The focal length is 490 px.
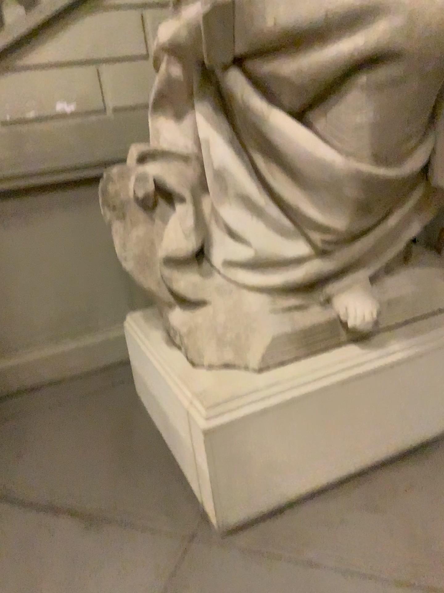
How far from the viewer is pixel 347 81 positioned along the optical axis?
1.46m

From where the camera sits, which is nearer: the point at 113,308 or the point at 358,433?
the point at 358,433

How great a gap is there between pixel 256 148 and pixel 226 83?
0.25 meters

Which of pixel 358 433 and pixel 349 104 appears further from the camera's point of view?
pixel 358 433

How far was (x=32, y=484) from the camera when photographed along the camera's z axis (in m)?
2.20

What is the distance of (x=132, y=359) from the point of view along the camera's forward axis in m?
2.56

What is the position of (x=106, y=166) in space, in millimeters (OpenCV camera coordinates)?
(-719, -772, 3090)

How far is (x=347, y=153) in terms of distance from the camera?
159cm

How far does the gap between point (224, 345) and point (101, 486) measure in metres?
0.85

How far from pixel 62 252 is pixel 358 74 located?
2081 millimetres

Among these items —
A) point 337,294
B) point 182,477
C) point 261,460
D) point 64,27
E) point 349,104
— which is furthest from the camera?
point 64,27

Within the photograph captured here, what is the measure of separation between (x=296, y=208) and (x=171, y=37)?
0.85 m

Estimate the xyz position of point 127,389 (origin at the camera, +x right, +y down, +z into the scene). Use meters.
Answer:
(-0.53, 0.56, 2.77)

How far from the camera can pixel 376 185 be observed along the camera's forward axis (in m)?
1.62

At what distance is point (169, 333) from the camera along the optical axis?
2.09 meters

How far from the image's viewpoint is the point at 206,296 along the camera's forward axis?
6.48 ft

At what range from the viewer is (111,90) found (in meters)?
3.18

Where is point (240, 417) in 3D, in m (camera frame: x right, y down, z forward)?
(0.07, 0.44, 1.71)

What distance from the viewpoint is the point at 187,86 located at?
1974 millimetres

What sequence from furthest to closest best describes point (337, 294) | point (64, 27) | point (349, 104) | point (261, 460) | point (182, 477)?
point (64, 27) → point (182, 477) → point (337, 294) → point (261, 460) → point (349, 104)

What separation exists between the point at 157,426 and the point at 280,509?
780mm

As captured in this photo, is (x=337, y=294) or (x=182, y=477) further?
(x=182, y=477)

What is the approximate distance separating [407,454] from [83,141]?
2584mm
